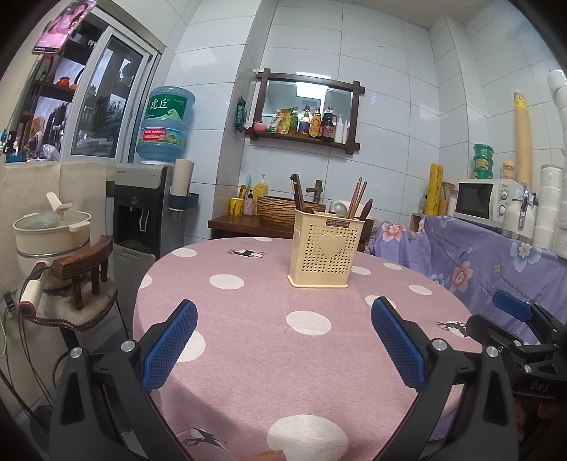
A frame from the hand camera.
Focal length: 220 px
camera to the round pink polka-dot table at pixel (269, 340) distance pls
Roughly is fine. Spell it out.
Two hundred seventy millimetres.
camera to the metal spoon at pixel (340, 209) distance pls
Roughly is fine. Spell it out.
Five hundred eight millimetres.
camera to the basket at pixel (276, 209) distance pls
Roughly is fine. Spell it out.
One thousand eighty-five millimetres.
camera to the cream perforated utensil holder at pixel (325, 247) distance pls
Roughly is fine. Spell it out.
Four hundred forty-four millimetres.
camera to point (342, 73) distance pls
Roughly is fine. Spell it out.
One thousand two hundred sixty-two millimetres.
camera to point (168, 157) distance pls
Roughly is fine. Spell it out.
Nine hundred twenty-eight millimetres.
